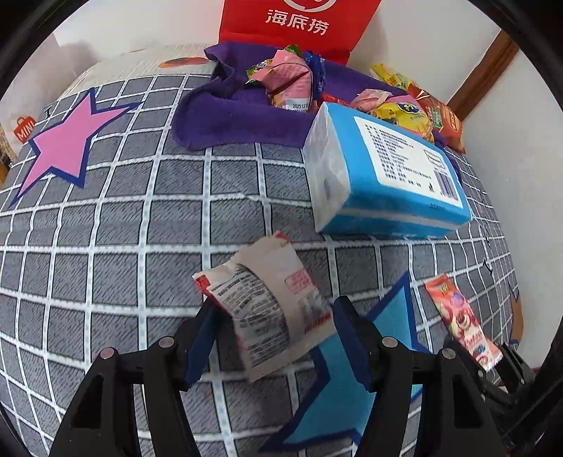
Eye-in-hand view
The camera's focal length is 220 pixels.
How far does the camera sit from the spot at pixel 149,257? 11.7 centimeters
Is it the case that the spot at pixel 374,130 is closer to the camera than the spot at pixel 285,121? yes
nearer the camera? the spot at pixel 343,420 or the spot at pixel 308,188 the spot at pixel 343,420
Along the viewing direction, how far away is the spot at pixel 444,287? 16.6 centimeters
The spot at pixel 285,121 is how far from the spot at pixel 308,188? 6.0 centimeters
Estimate how far from the lens the spot at pixel 427,315 is. 15.1 centimeters
